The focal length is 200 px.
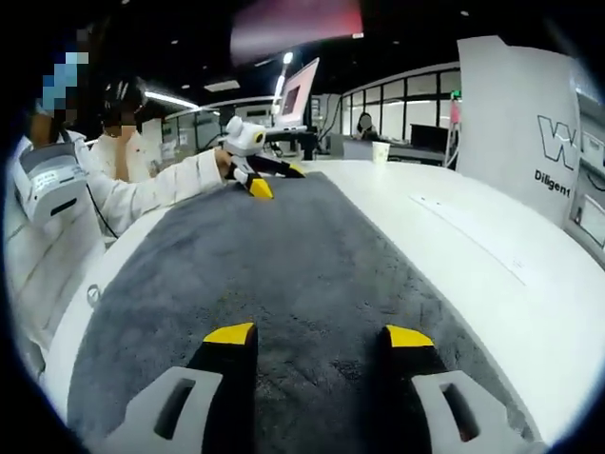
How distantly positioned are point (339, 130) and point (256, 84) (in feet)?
10.25

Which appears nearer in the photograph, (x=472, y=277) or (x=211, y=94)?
(x=472, y=277)

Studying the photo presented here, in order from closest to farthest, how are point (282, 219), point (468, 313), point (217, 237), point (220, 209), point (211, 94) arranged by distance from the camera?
point (468, 313) < point (217, 237) < point (282, 219) < point (220, 209) < point (211, 94)

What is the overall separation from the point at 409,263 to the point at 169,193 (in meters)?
0.45

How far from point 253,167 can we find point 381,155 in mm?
514

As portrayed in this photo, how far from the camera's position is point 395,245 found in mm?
208

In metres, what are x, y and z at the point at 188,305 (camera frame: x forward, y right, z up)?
(0.134, -0.092, -0.062)

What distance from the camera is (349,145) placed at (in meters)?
2.71

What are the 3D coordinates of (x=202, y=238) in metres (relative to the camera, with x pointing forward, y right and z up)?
(0.231, -0.126, -0.013)

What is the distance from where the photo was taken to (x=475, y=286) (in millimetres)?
135

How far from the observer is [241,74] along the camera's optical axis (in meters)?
4.05

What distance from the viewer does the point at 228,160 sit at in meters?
0.39

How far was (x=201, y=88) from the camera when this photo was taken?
4.37 m

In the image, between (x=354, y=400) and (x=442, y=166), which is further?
(x=442, y=166)

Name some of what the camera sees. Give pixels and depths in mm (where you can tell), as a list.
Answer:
- seated person (116, 142)
- monitor (300, 94): 573 mm
- white sleeve (158, 189): 356 mm
- towel (273, 256): 195 mm

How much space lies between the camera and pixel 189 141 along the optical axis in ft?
18.62

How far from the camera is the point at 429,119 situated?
293.0cm

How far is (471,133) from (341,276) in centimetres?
280.3
